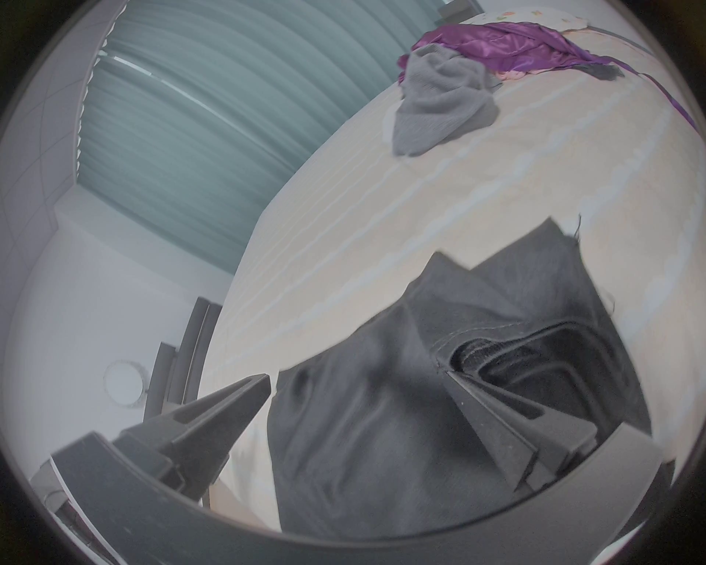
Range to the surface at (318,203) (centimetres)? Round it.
The depth is 43cm.

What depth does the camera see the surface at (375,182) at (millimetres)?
Its depth is about 284mm.

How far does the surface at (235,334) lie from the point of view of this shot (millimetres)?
About 467mm from the camera.

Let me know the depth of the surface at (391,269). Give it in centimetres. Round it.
The surface at (391,269) sits about 19cm away.

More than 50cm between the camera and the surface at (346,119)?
Yes.

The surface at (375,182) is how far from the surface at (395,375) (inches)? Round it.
My estimate is 11in.

